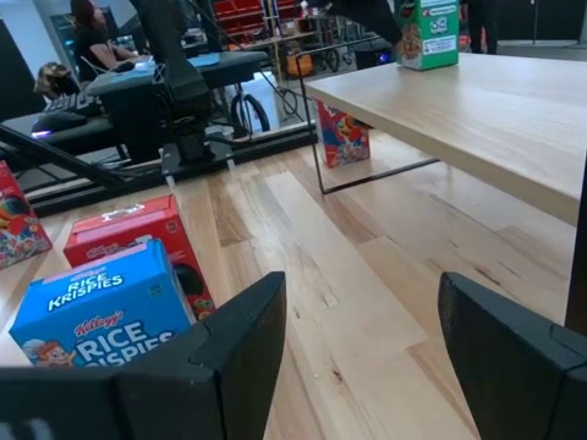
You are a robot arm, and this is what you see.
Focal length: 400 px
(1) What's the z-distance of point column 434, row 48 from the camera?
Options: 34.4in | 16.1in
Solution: 16.1in
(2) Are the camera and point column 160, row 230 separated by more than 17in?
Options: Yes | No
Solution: No
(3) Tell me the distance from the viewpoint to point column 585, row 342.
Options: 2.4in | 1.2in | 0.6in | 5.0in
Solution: 2.4in
